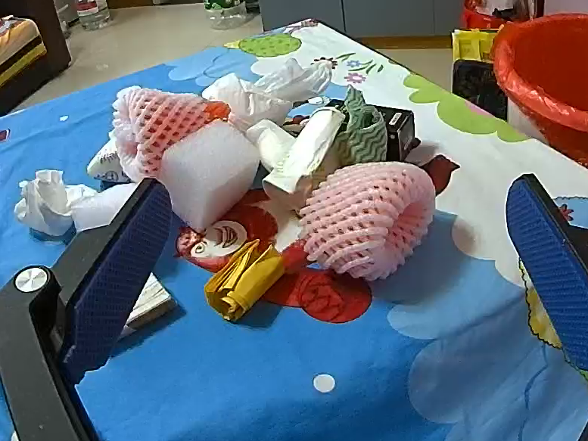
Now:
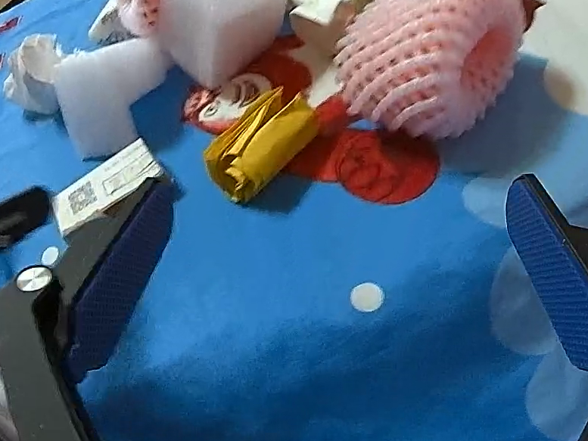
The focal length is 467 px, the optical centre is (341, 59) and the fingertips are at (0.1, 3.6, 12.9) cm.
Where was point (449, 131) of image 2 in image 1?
[378, 276]
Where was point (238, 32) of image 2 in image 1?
[222, 193]
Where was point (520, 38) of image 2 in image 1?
[432, 207]
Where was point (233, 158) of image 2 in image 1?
[227, 291]
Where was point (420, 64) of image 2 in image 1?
[358, 235]
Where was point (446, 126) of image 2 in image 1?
[376, 273]
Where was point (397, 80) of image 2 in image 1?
[343, 244]
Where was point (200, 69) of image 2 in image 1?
[193, 219]
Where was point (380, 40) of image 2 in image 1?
[331, 214]
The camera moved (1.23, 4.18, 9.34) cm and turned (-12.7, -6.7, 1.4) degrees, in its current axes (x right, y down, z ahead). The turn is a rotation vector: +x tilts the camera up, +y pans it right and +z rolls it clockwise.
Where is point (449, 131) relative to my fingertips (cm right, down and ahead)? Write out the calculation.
Match in image 1: (378, 276)
Lens distortion: too large to triangulate
Depth ≈ 19.6 cm
Right of the camera = (x - centre x) × depth / focal length = (449 - 341) × 19.6 / 467 = 4.5 cm
Down from the camera = (y - centre y) × depth / focal length = (131 - 59) × 19.6 / 467 = 3.0 cm
Offset = (right, down, depth) - fingertips = (4.5, 3.0, 19.6) - (0.1, 3.6, 12.9) = (4.4, -0.6, 6.7) cm
Between the fingers? no
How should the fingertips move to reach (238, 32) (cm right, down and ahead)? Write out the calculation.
Match in image 1: (222, 193)
Lens distortion: too large to triangulate
Depth ≈ 26.7 cm
Right of the camera = (x - centre x) × depth / focal length = (238 - 341) × 26.7 / 467 = -5.9 cm
Down from the camera = (y - centre y) × depth / focal length = (32 - 59) × 26.7 / 467 = -1.5 cm
Offset = (right, down, depth) - fingertips = (-5.9, -1.5, 26.7) - (0.1, 3.6, 12.9) = (-6.0, -5.1, 13.8) cm
Between the fingers? no
